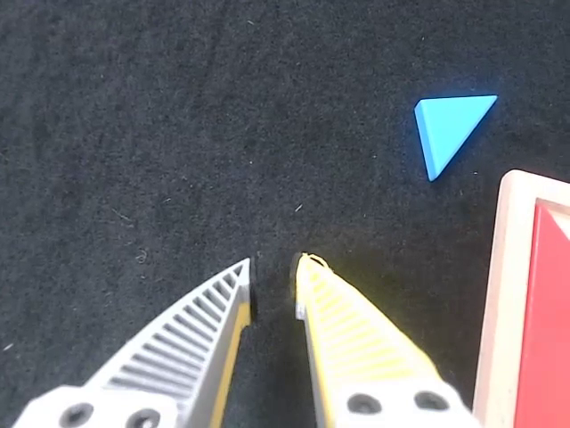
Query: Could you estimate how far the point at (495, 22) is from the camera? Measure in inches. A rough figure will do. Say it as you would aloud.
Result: Seven inches
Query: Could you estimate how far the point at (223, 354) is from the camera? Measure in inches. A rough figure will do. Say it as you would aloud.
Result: Four inches
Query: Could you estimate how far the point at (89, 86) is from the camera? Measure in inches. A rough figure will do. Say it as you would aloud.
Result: Seven inches
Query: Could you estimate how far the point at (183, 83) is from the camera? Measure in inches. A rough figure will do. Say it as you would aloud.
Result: Seven inches
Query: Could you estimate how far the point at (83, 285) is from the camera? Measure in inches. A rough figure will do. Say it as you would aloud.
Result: Six inches
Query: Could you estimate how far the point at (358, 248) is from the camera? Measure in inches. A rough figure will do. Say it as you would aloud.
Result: Six inches
